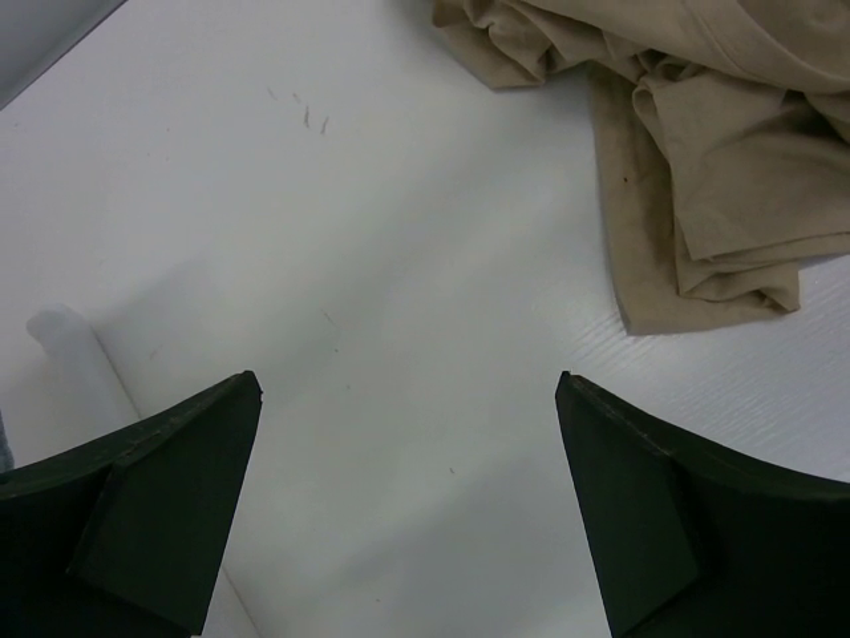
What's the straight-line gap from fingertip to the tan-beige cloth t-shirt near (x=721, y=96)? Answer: ~0.236 m.
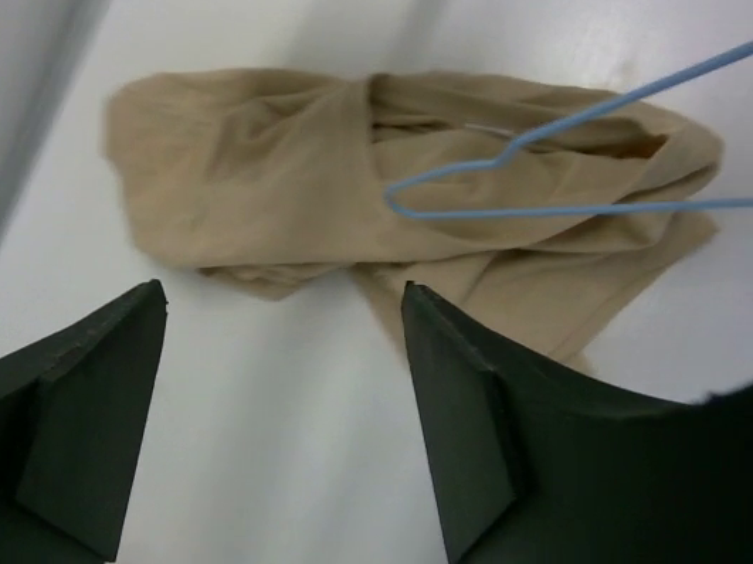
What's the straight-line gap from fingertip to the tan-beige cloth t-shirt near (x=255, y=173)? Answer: ~0.244 m.
